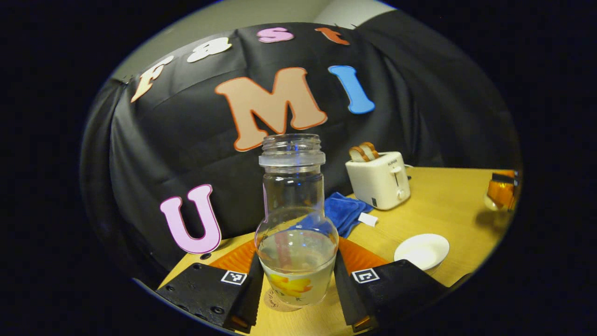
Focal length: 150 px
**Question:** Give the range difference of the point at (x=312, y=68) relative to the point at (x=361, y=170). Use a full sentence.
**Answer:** The point at (x=312, y=68) is farther from the camera than the point at (x=361, y=170) by 10.2 centimeters.

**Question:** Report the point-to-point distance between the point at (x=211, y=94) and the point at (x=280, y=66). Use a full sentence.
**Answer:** distance from the point at (x=211, y=94) to the point at (x=280, y=66) is roughly 32.6 centimeters

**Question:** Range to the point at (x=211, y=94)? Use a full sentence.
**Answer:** The point at (x=211, y=94) appears at a camera distance of 46.1 centimeters.

